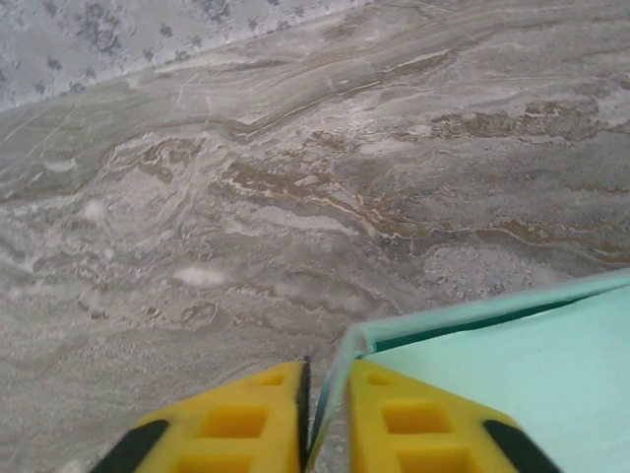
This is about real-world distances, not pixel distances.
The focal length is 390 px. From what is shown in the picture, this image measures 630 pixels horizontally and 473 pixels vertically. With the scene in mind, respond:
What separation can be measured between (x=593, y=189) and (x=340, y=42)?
0.831ft

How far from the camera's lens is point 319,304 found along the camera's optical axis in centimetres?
22.0

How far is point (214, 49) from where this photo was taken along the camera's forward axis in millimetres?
390

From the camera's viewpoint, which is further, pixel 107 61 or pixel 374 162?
pixel 107 61

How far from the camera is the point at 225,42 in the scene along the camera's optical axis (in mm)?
397

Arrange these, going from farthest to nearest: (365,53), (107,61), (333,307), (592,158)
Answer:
(107,61) → (365,53) → (592,158) → (333,307)

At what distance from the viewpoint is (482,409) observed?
0.219 ft

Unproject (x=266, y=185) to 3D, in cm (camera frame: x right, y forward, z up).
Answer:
(-3.8, 27.6, 3.7)

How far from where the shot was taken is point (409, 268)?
0.225m

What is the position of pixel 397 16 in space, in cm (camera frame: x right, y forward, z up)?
(7.7, 38.2, 22.0)

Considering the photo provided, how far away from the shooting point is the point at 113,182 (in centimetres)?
29.8

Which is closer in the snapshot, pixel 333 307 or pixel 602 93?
pixel 333 307

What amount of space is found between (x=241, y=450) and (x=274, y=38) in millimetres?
403

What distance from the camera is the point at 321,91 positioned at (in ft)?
1.079

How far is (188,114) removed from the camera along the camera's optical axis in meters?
0.334

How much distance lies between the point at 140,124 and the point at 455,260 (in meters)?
0.283

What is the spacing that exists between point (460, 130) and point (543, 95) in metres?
0.076

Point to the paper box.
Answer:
(513, 364)
